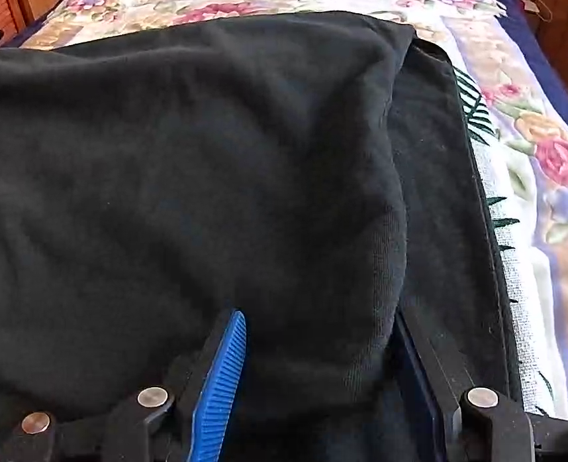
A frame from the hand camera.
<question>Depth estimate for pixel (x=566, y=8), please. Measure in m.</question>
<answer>1.141 m</answer>
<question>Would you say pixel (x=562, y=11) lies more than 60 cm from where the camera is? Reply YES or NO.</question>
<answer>YES</answer>
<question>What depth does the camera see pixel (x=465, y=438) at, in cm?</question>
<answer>6.7 cm</answer>
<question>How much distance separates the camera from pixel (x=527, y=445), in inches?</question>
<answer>2.2 in</answer>
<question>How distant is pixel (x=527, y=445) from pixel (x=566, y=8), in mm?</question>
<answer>1751 mm</answer>
